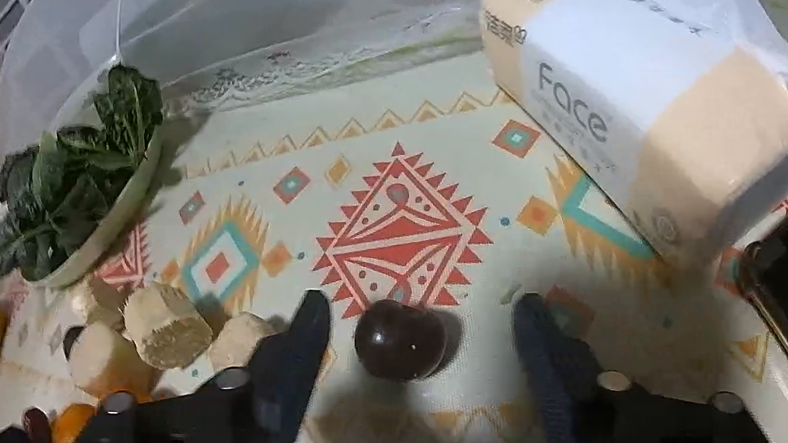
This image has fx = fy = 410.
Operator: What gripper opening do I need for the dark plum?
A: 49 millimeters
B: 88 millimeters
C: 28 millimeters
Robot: C
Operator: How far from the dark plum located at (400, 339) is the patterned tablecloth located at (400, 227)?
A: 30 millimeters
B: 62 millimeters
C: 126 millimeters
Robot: B
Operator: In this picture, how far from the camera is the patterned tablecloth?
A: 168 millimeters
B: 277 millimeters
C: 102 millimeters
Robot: A
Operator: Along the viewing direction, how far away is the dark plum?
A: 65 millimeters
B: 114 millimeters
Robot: B
